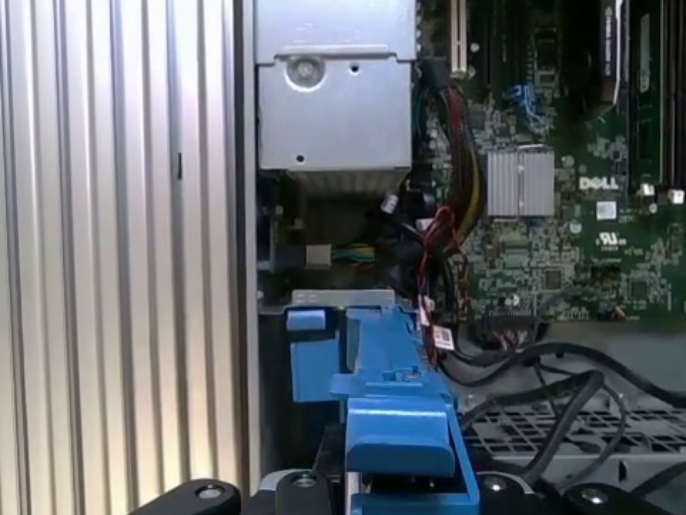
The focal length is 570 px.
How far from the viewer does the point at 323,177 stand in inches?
9.93

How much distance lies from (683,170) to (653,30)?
9.0cm

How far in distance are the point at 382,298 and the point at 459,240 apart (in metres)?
0.10

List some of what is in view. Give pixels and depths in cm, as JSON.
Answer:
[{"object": "carrier", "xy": [404, 494], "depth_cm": 10.5}]

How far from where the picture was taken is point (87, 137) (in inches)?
15.55

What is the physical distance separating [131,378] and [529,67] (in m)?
0.35

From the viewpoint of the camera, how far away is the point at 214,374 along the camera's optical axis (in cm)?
40.1

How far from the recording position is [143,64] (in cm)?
39.6

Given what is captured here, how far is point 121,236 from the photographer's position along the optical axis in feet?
1.30

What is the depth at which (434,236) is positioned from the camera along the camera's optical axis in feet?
1.04

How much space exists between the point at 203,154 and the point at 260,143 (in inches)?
7.21

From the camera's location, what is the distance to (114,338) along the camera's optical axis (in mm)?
398

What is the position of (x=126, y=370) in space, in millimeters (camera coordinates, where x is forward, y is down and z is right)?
(399, 81, -155)

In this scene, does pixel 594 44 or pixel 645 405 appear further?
pixel 645 405

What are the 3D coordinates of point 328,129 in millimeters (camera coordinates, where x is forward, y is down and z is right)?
(231, -52, -6)

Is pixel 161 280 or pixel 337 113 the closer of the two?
pixel 337 113

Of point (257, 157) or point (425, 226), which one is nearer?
point (257, 157)

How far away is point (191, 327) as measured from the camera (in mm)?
400
